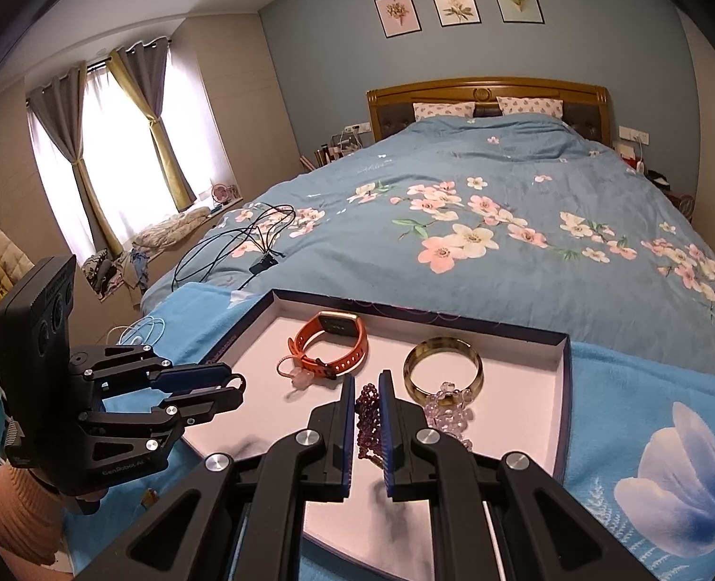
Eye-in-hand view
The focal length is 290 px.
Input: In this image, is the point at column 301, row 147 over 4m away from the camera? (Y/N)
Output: N.
